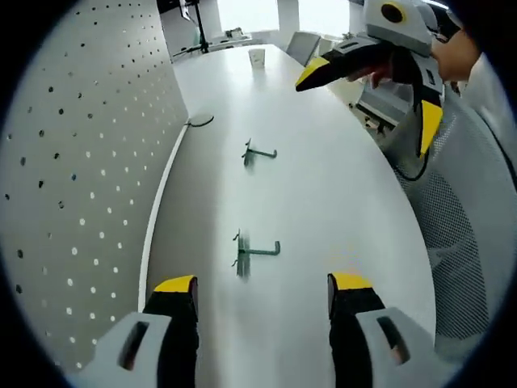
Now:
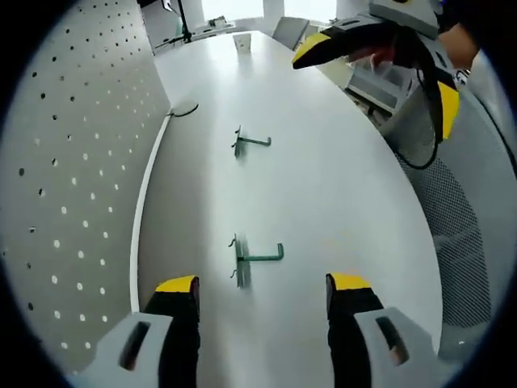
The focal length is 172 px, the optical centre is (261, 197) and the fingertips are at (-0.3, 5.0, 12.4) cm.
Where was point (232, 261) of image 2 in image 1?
[235, 253]
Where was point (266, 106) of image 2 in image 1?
[275, 120]
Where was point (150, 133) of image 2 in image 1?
[169, 141]
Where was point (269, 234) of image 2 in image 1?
[270, 234]
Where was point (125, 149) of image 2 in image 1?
[140, 165]
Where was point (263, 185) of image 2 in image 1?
[268, 191]
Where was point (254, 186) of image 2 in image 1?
[260, 192]
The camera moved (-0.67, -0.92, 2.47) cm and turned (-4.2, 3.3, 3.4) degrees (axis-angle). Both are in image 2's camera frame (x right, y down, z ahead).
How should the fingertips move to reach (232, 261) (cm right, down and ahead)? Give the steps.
Match in image 1: (235, 253)
Lens distortion: small
Without the rotation = (235, 253) rotated by (4.2, -3.3, -3.4) degrees = (228, 242)
Parallax in y = 242 - 261 = -19 px
Pixels from centre = 242 - 197 = 45 px
Depth = (focal length * move down - pixels from centre * move ahead) / parallax = (172 * (-0.92) - 45 * 2.47) / (-19) = (-158.24 - 111.15) / (-19) = -269.39 / (-19) = 14.2 cm
Right of the camera ≈ -2.5 cm
Down from the camera ≈ 5.6 cm
Offset = (right, down, depth) - fingertips = (-2.5, 5.6, 14.2) - (-0.3, 5.0, 12.4) = (-2.2, 0.6, 1.8) cm
Between the fingers? no
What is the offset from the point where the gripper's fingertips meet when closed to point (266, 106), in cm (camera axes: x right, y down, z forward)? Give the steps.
Match in image 1: (275, 120)
Lens distortion: small
Without the rotation = (275, 120) rotated by (4.2, -3.3, -3.4) degrees = (260, 104)
Parallax in x = 260 - 266 = -6 px, too small to triangulate
Depth by eye ≈ 25.3 cm
Right of the camera ≈ 0.8 cm
Down from the camera ≈ -15.0 cm
Offset = (right, down, depth) - fingertips = (0.8, -15.0, 25.3) - (-0.3, 5.0, 12.4) = (1.1, -20.0, 12.9) cm
Between the fingers? no
